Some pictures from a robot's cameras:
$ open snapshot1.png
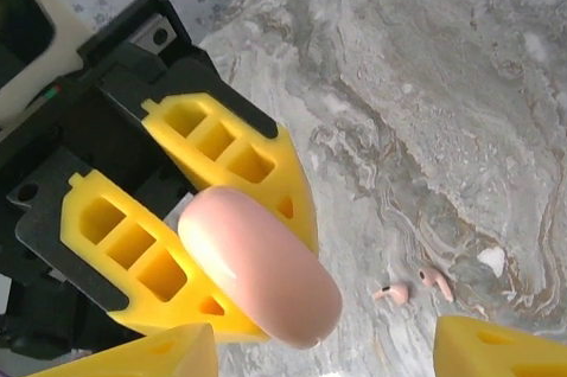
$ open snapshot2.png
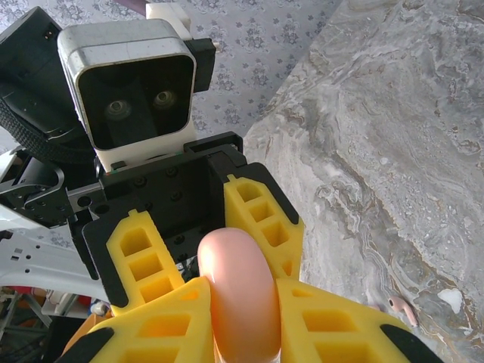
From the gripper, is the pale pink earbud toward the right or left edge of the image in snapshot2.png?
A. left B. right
B.
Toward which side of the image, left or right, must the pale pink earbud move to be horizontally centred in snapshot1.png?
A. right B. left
B.
